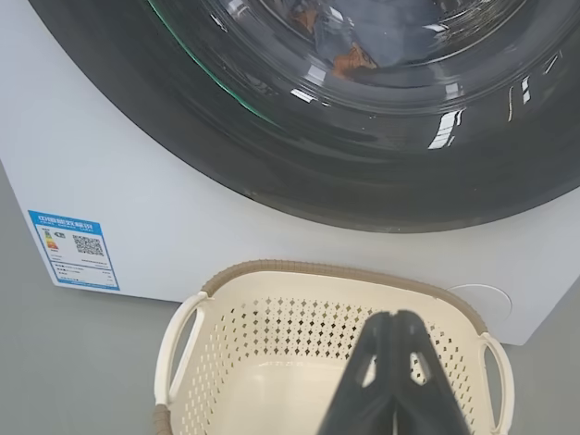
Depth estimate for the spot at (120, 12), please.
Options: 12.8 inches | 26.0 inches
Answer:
12.8 inches
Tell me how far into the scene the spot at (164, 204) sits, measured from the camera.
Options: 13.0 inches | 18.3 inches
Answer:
18.3 inches
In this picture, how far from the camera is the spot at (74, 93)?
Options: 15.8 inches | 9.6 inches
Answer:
15.8 inches
